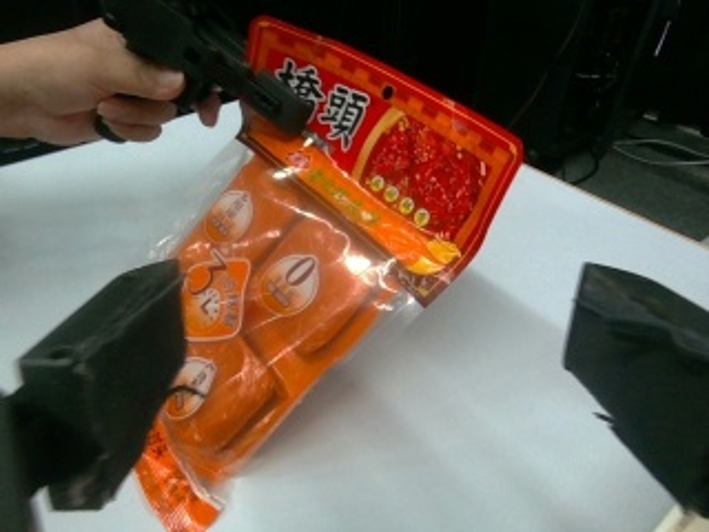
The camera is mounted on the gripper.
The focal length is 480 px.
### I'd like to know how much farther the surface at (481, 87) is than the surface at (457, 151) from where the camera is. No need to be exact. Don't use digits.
one hundred twenty-three centimetres

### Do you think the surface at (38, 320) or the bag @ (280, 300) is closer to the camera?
the bag @ (280, 300)

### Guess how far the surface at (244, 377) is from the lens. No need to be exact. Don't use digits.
twenty-five centimetres

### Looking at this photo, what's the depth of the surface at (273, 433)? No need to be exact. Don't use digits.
twenty-seven centimetres

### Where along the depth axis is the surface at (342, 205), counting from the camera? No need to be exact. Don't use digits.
twenty-seven centimetres

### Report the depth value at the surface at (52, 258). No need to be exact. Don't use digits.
thirty-eight centimetres

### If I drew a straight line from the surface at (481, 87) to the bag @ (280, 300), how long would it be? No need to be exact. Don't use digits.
one hundred forty-three centimetres

